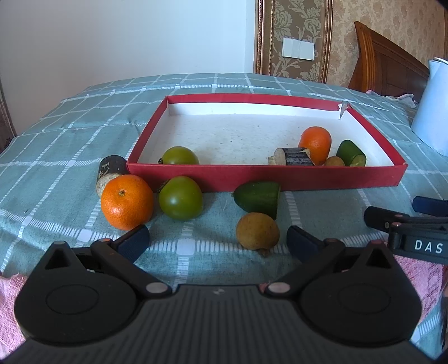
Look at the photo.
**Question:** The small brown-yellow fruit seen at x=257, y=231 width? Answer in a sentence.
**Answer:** The estimated width of the small brown-yellow fruit seen at x=257, y=231 is 2.8 centimeters.

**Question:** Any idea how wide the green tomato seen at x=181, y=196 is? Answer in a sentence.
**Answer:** The breadth of the green tomato seen at x=181, y=196 is about 3.2 centimeters.

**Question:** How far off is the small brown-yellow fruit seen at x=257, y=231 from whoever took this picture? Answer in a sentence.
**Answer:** The small brown-yellow fruit seen at x=257, y=231 sits 12.7 centimeters from the camera.

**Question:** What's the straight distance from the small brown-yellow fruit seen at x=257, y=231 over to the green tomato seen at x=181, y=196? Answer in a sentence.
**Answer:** Measured in 3D, the distance from the small brown-yellow fruit seen at x=257, y=231 to the green tomato seen at x=181, y=196 is 5.8 centimeters.

